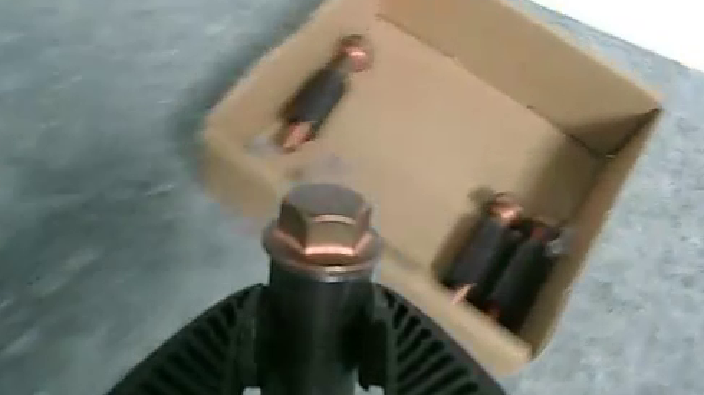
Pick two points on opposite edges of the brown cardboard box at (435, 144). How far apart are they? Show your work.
True size ≈ 15.4 cm
Edge pixels: (279, 46), (591, 242)
Size in pixels = √((591 − 279)² + (242 − 46)²) = 368 px
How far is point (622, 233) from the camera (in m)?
0.32
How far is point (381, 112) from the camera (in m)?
0.33
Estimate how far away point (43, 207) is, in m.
0.27
